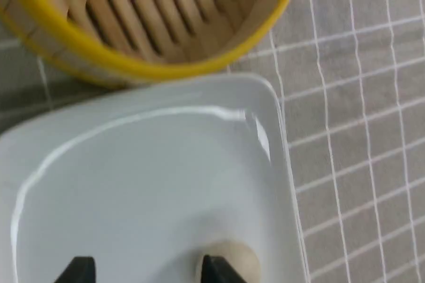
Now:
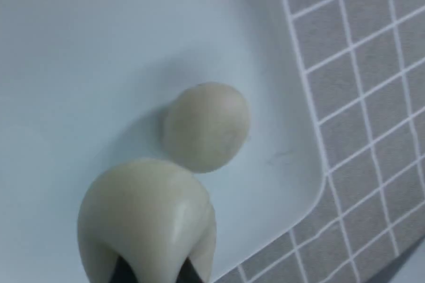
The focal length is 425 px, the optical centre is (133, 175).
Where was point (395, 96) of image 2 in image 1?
[372, 259]
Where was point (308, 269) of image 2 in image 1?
out of view
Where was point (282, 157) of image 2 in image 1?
out of view
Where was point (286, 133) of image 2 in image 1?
[283, 282]
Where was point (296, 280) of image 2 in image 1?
out of view
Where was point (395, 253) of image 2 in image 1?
out of view
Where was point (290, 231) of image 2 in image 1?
out of view
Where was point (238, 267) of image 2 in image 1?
out of view
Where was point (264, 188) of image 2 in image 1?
out of view
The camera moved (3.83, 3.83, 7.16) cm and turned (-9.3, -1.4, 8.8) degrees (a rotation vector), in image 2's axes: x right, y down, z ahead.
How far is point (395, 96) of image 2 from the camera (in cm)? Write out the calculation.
Match in image 1: (372, 259)
Lens distortion: small
Without the rotation = (372, 259) rotated by (9.3, 1.4, -8.8) degrees = (388, 152)
Parallax in y = 152 - 96 = 56 px
Pixels from centre = 152 - 175 = -23 px
Depth = (focal length * move down - pixels from centre * move ahead) / parallax = (425 * 3.83 - (-23) * 7.16) / 56 = (1627.75 - (-164.68)) / 56 = 1792.43 / 56 = 32.0 cm
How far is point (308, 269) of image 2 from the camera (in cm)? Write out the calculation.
Match in image 1: out of view, so can't triangulate
Depth by eye ~ 31.1 cm
